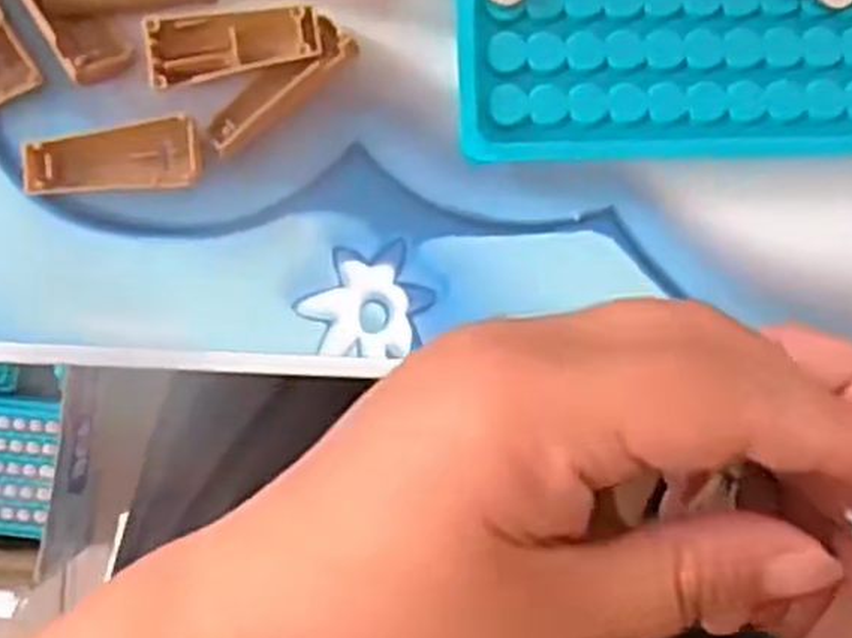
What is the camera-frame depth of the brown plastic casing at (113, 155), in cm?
29.7
